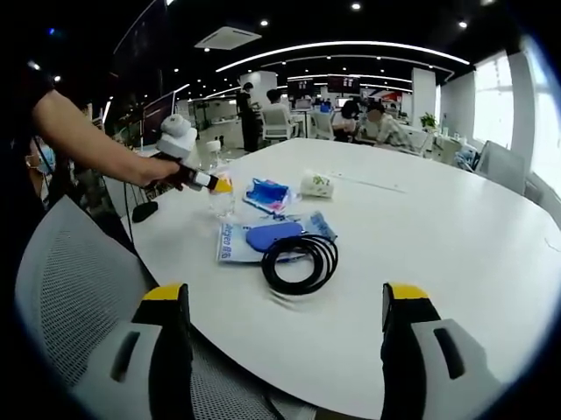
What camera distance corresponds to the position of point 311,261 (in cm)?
29.9

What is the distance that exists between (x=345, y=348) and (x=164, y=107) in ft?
3.187

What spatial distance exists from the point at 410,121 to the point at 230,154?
5.038 metres

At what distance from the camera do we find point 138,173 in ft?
0.808

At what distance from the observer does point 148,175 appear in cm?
25.9

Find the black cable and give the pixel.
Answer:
[300, 262]

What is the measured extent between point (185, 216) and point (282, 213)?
0.260 metres

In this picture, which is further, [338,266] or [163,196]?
[163,196]

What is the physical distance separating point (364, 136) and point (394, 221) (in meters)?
2.256

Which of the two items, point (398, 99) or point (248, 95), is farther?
point (398, 99)

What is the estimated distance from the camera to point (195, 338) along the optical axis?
0.630 ft

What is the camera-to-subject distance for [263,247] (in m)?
0.323

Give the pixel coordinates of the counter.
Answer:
(456,236)

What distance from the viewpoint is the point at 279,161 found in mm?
797

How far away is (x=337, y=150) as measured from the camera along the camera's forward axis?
3.103 feet

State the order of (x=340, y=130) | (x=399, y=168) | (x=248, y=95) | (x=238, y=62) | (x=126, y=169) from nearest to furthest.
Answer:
(x=126, y=169) → (x=399, y=168) → (x=340, y=130) → (x=248, y=95) → (x=238, y=62)

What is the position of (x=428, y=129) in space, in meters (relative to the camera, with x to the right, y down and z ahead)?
(2.608, -1.389, 2.374)

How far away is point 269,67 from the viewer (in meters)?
4.972

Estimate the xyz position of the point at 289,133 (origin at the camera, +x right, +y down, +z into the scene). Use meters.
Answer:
(0.093, -1.189, 2.842)
